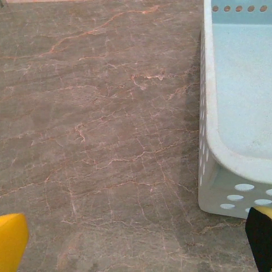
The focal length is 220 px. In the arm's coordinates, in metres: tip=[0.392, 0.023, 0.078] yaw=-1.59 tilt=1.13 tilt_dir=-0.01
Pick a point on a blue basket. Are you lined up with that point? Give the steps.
Blue basket: at (261, 102)
Where the gripper would land, going straight down: (141, 253)
Gap right in the image ≈ 0.118 m
Gap up in the image ≈ 0.127 m
Image right, in the arm's axes = (cos(yaw), sin(yaw)) = (cos(-1.59), sin(-1.59)) = (-0.019, -1.000)
Image up, in the arm's axes = (-sin(yaw), cos(yaw)) = (1.000, -0.019)
Move = gap right × image right + gap up × image up = 0.118 × (-0.019, -1.000) + 0.127 × (1.000, -0.019) = (0.125, -0.120) m
Goal = tip + move = (0.392, 0.023) + (0.125, -0.120) = (0.517, -0.097) m
Length of the move = √(0.125² + (-0.120)²) = 0.173 m
Lined up (within 0.02 m)? 0.173 ≥ 0.02, so no
